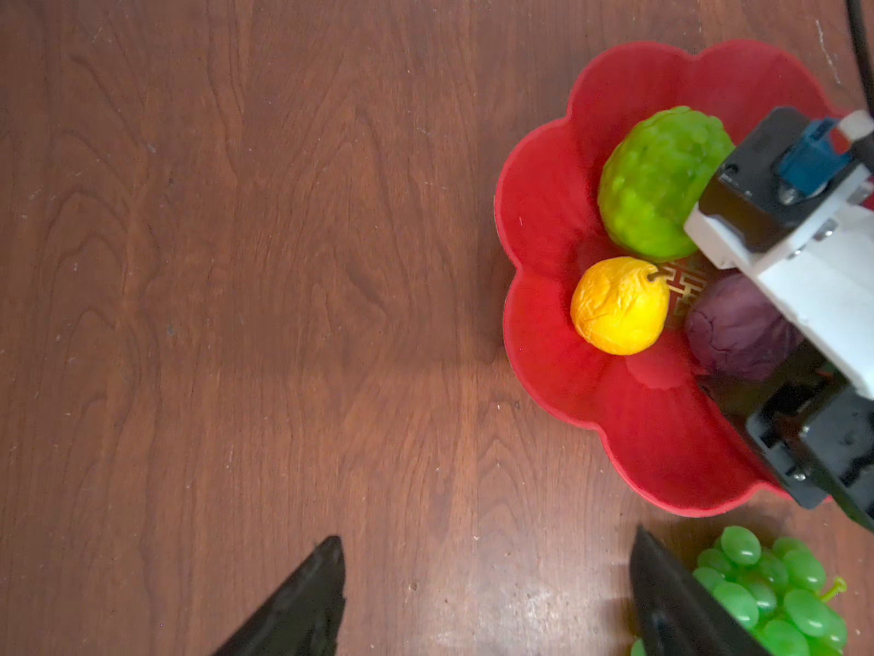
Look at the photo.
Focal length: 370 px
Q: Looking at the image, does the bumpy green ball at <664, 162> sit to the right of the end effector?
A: yes
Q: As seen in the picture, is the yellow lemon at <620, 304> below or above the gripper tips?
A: above
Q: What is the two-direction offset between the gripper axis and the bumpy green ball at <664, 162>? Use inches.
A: right 3.7 / up 3.0
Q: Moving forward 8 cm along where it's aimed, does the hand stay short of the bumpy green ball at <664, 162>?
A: yes
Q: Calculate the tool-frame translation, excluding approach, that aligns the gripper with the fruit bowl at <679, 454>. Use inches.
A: right 4.1 / down 2.1
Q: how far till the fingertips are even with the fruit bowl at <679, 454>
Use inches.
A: 3.4
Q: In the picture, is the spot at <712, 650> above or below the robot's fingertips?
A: below
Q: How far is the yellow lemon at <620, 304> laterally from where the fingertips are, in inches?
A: right 2.8
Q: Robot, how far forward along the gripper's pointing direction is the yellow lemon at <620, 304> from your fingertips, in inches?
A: 4.8
